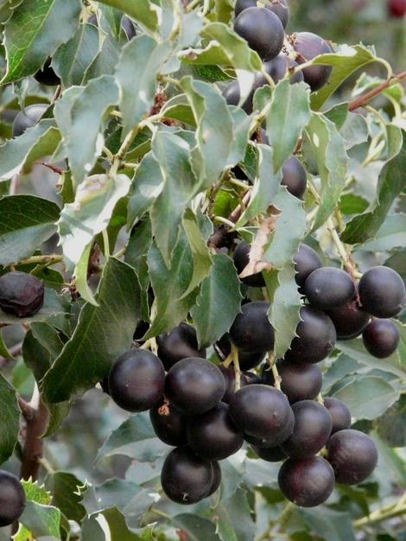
Query: Looking at this photo, what's the depth of the glossy black fruit seen at x=136, y=380? Round it.
Result: The glossy black fruit seen at x=136, y=380 sits 41 cm from the camera.
